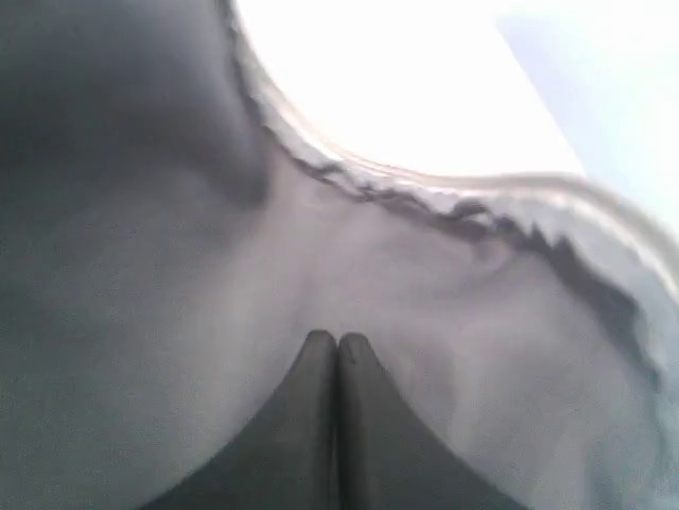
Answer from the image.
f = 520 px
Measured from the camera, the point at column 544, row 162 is thirty-eight centimetres away.
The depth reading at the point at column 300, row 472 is seven centimetres.
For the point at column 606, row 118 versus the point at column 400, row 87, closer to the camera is the point at column 400, row 87.
